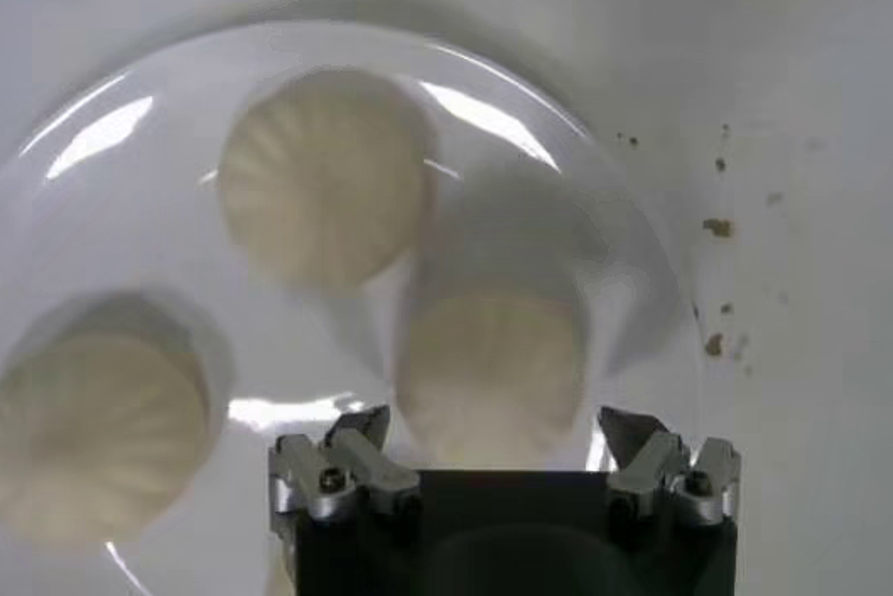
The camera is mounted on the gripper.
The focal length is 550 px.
How broad is the round bun at (x=90, y=431)? Answer: 7.4 cm
